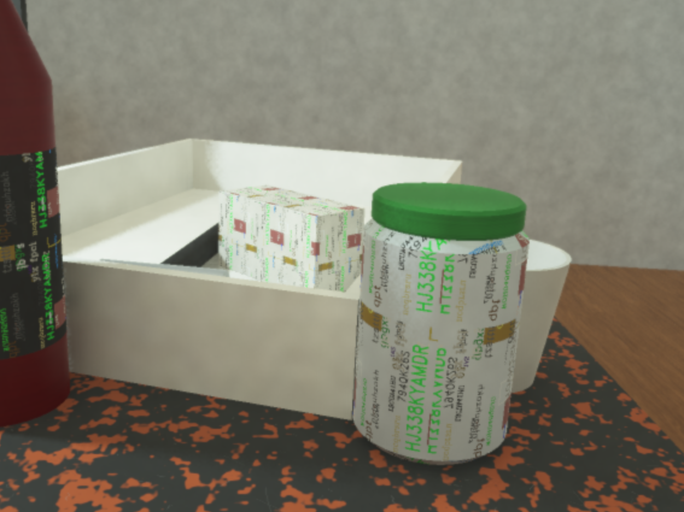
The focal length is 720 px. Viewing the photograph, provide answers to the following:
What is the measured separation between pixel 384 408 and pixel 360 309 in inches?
2.16

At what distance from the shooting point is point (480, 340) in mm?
358

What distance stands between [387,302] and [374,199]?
5.4cm

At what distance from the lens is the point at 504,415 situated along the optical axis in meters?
0.389

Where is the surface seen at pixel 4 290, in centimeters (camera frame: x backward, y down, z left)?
(-37.8, 1.8, 17.8)

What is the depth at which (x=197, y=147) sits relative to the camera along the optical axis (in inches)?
41.11

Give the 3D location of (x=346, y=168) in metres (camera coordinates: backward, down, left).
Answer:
(-0.995, -0.122, -0.007)

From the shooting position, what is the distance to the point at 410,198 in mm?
367

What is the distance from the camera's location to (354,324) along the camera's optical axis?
1.333 ft

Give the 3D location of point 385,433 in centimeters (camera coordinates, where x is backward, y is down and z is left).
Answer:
(-38.0, 9.4, -2.3)

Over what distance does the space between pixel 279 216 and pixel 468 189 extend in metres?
0.257

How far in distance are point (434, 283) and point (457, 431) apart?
0.267 ft

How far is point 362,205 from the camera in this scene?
1003 millimetres

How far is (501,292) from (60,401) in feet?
0.863

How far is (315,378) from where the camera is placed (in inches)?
16.60

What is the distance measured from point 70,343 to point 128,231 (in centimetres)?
35.9

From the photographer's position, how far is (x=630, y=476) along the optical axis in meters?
0.379

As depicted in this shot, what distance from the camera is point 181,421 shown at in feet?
1.352
